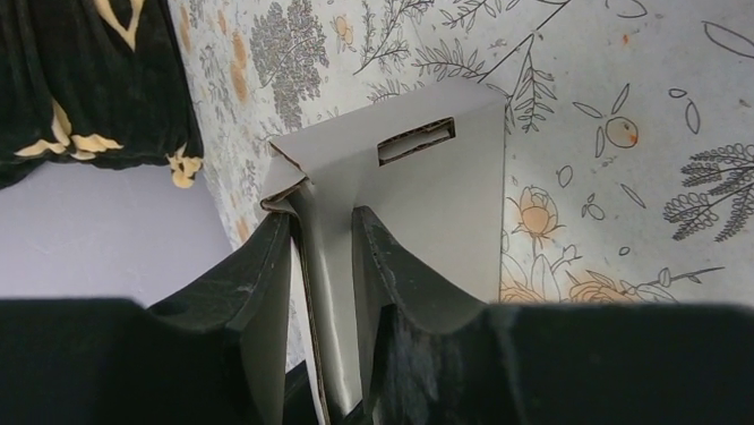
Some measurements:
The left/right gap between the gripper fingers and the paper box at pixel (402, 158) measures 2.3 cm right.
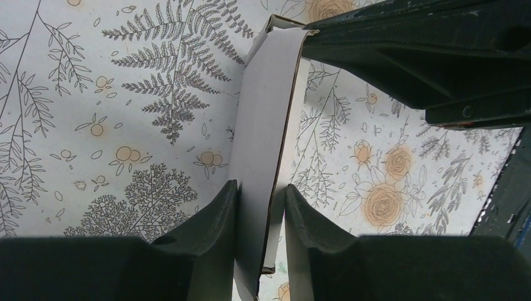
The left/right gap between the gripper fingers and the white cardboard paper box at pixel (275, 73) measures 0.7 cm right.
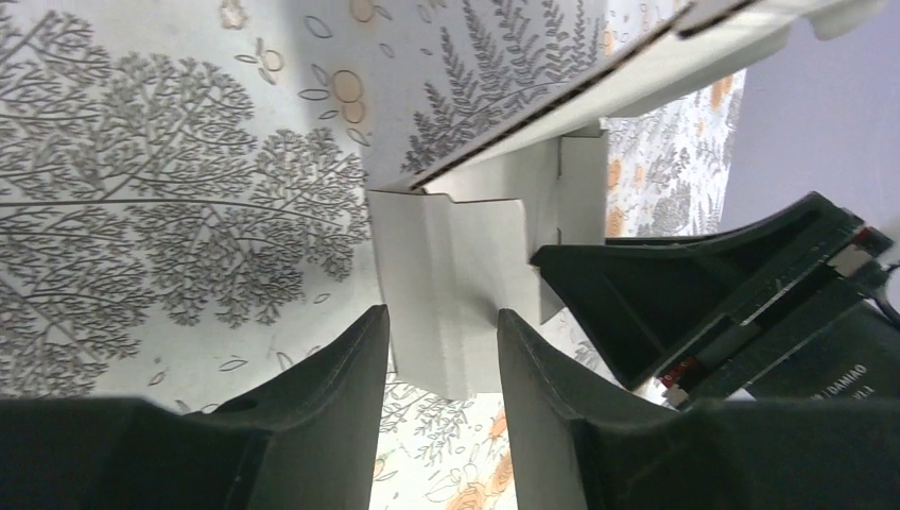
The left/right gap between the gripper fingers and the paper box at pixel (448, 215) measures 0.1 cm right.
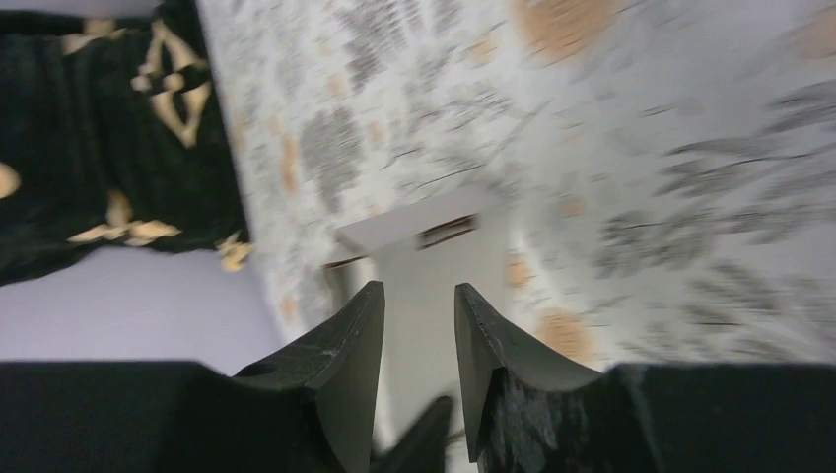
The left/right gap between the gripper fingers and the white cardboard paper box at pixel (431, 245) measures 0.4 cm right.
